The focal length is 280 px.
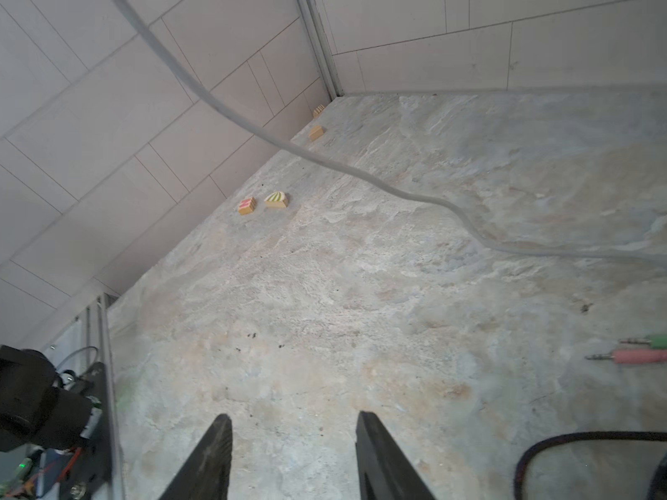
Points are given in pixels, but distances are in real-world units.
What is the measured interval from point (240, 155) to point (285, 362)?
528 mm

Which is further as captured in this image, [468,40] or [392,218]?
[468,40]

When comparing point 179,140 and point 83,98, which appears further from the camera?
point 179,140

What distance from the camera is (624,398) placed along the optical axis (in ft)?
0.69

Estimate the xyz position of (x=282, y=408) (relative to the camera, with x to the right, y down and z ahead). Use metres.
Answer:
(-0.054, 0.153, 0.277)

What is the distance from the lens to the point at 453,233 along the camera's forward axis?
0.34 metres

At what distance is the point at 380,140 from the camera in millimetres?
526

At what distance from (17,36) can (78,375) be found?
20.44 inches

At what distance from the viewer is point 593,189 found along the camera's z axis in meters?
0.32

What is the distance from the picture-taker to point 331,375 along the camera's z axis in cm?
28.2

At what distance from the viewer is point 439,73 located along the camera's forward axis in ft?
1.86

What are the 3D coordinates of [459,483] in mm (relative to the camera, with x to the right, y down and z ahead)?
(87, 155, 203)

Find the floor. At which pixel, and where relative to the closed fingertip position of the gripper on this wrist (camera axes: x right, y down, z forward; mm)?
(350, 225), offset (35, -87, 324)

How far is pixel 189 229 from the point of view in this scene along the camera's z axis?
2.122 feet

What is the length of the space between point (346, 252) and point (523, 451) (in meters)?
0.25

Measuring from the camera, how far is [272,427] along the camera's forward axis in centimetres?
26.7

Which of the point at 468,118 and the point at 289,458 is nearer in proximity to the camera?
the point at 289,458

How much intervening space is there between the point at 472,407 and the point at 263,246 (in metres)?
0.34
